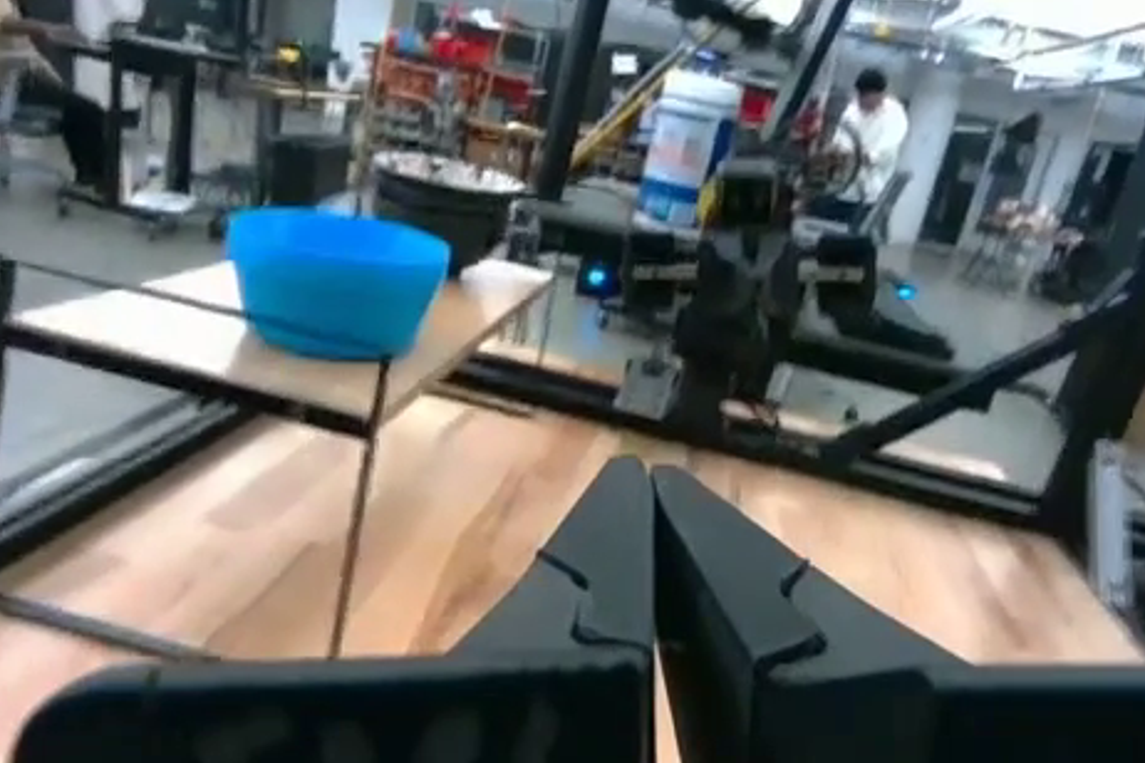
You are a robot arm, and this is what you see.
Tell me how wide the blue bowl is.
Approximately 4.1 inches.
